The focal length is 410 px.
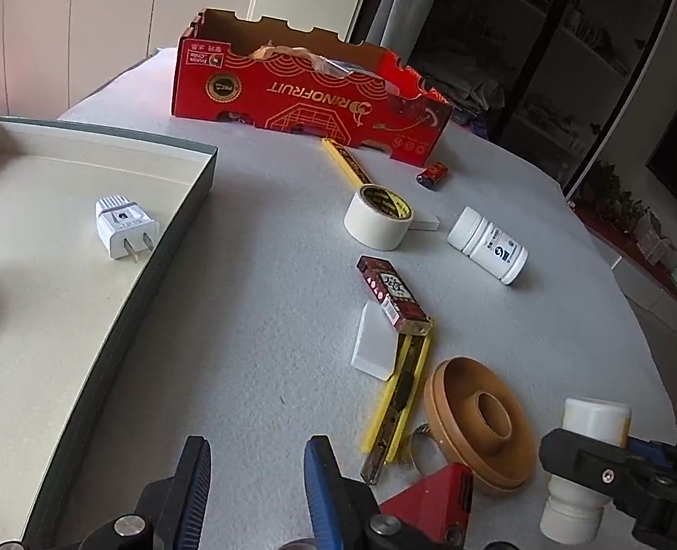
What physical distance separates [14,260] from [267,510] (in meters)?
0.198

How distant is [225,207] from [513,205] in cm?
40.0

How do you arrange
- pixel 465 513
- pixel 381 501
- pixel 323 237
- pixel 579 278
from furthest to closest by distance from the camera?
pixel 579 278
pixel 323 237
pixel 381 501
pixel 465 513

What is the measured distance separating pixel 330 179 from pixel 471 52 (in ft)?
4.136

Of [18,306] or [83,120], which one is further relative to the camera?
[83,120]

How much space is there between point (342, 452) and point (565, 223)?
1.864 ft

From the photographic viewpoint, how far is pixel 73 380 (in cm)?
14.9

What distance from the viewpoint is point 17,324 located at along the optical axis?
0.507ft

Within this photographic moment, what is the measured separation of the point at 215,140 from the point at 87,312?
0.229 m

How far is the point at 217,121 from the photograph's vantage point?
0.385 metres

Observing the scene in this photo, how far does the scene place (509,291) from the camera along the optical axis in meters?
0.348

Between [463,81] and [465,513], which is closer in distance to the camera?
[465,513]

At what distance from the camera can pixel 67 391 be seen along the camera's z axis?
0.145 metres

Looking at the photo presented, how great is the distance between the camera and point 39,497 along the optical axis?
3.42 inches

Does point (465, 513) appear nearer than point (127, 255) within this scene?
Yes

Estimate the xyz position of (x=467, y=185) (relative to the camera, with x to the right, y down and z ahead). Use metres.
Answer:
(0.166, -0.116, 0.490)

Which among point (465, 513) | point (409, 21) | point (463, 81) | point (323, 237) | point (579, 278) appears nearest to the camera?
point (465, 513)

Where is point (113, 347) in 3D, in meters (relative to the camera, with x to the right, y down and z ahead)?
(-0.093, 0.028, 0.147)

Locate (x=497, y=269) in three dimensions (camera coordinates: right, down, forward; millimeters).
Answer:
(140, -10, 337)

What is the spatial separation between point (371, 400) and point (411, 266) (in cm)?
13.2

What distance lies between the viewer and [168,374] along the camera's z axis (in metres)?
0.176

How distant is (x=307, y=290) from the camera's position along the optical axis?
0.821 ft

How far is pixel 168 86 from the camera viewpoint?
16.93 inches
